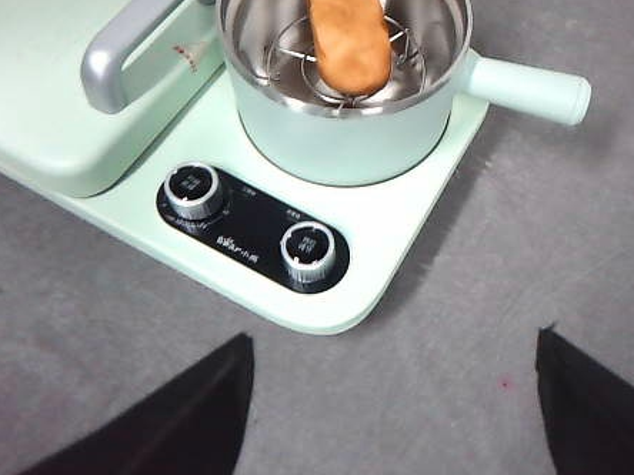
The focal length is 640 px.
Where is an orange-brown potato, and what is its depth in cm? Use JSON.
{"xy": [346, 12], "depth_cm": 39.3}
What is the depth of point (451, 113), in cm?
46.6
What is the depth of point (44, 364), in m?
0.417
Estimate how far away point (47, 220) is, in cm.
46.5
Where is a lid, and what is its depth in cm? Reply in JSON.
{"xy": [9, 37], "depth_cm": 42.9}
